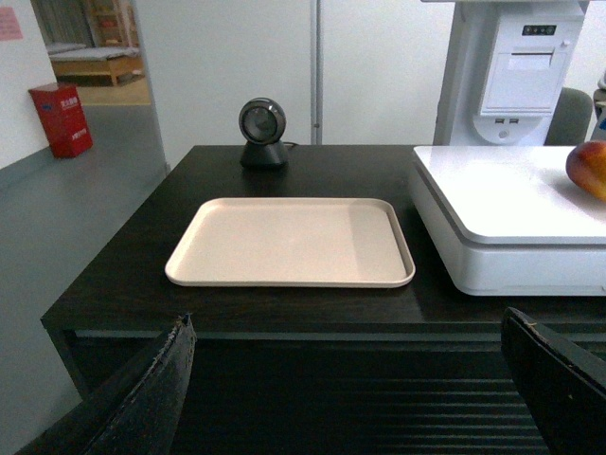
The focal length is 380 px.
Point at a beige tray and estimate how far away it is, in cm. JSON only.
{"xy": [320, 242], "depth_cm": 52.5}
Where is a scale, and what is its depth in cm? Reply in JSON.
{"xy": [487, 242], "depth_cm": 37.5}
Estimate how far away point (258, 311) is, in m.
0.41
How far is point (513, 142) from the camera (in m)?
0.68
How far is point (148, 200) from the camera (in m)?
0.65
